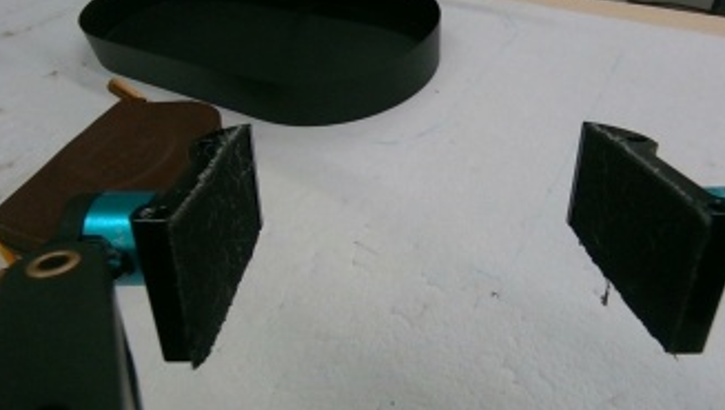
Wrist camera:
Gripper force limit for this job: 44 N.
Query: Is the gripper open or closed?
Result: It is open.
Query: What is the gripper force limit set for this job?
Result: 44 N
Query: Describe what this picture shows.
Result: Two black gripper jaws are held over a white surface, with a brown pouch on the left, a dark item with a metal eyelet at the lower left, and a black oval tray at the back.
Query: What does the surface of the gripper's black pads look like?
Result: Rough and scuffed, with pale scratches or fibres
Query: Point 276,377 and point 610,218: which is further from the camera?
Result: point 276,377
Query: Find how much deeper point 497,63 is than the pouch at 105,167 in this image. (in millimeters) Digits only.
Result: 76
